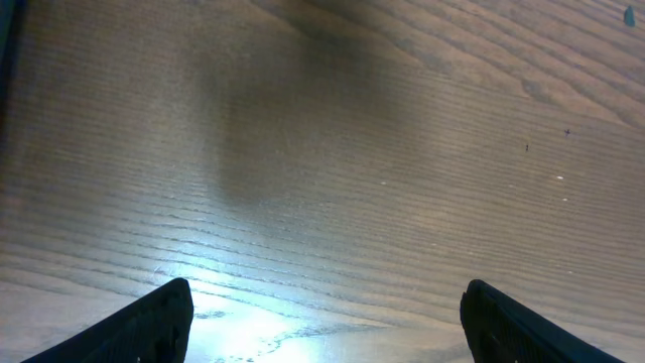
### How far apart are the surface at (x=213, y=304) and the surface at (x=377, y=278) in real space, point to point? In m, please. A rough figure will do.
Around 0.11 meters.

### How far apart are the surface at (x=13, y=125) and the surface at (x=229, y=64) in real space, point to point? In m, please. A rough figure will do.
Around 0.12 meters.

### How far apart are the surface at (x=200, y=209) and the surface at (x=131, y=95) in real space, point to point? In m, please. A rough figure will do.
Around 0.08 meters.

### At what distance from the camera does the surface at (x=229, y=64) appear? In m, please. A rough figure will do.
Around 0.20 meters.

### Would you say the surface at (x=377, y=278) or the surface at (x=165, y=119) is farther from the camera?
The surface at (x=377, y=278).

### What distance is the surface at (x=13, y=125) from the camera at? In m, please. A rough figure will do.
Around 0.18 meters.

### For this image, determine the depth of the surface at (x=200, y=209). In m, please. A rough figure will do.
Around 0.20 meters.

